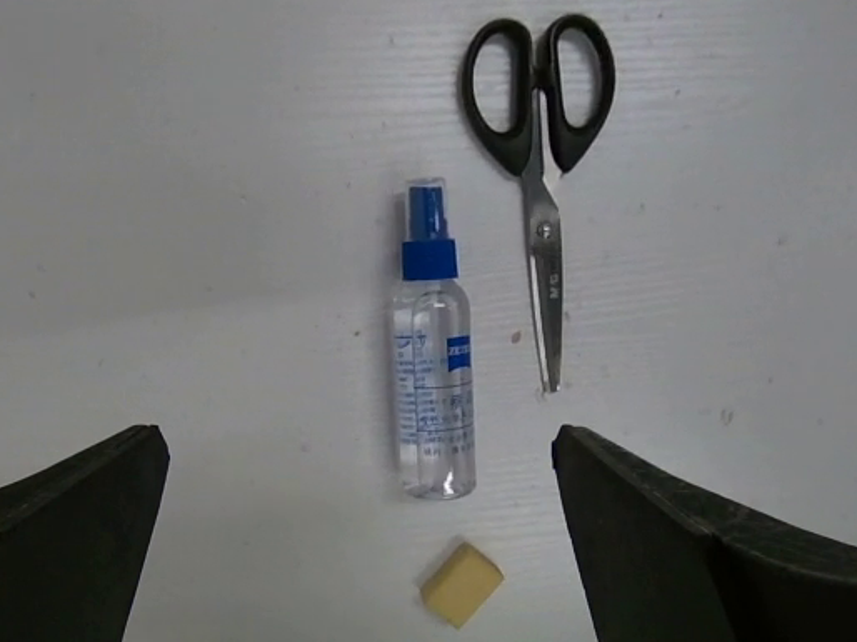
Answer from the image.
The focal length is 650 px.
(1) What's the remaining forward stroke to the small yellow eraser?
a) 4.6 cm b) 1.9 cm c) 3.0 cm d) 1.2 cm
Solution: c
(2) Give me the side offset to the small yellow eraser, measured from the fingertips.
a) right 4.3 cm b) left 4.3 cm
Solution: a
(3) Which way should the end effector shift to line up with the scissors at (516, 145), left or right?
a) left b) right
Solution: b
